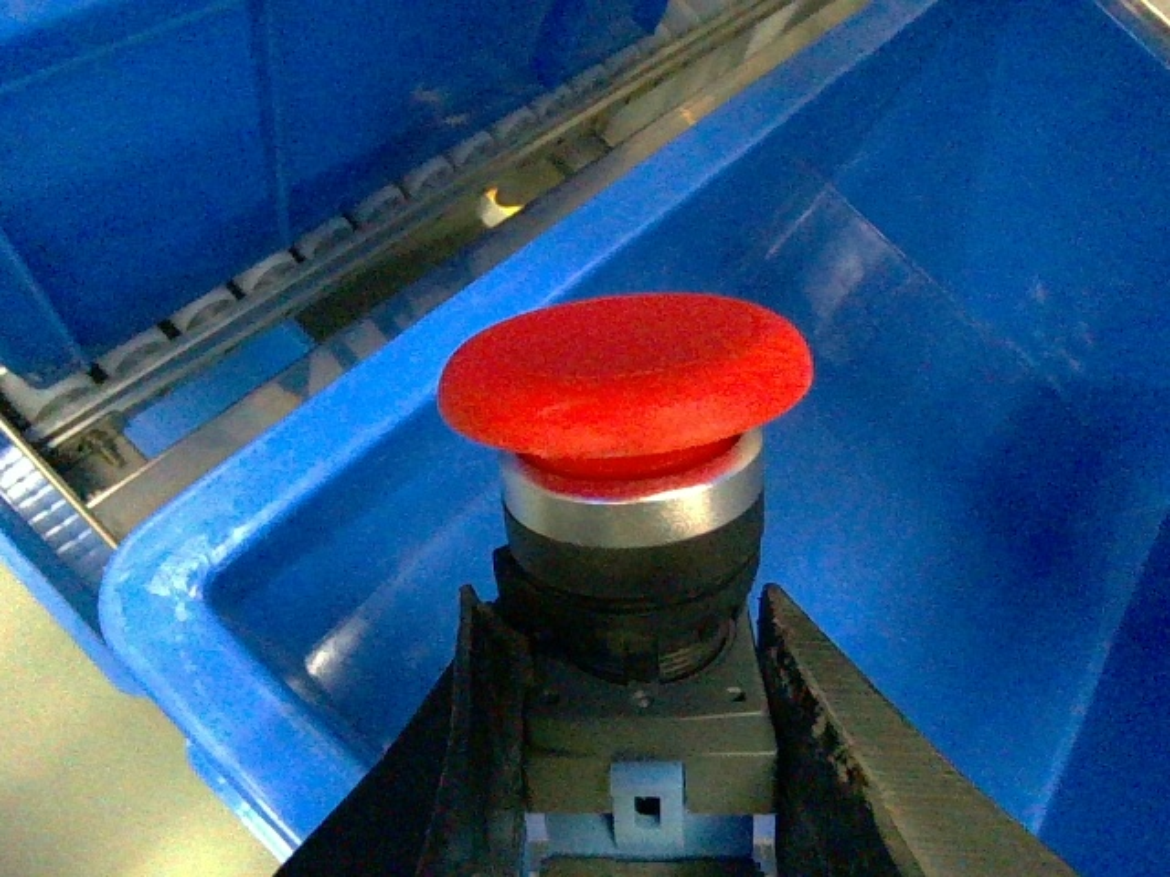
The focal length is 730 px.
Width-wise, the red button located at (618,384) comes in at 3.9 cm.
From the camera's viewpoint, the closer of the red button located at (618,384) and the deep blue bin located at (940,190) is the red button.
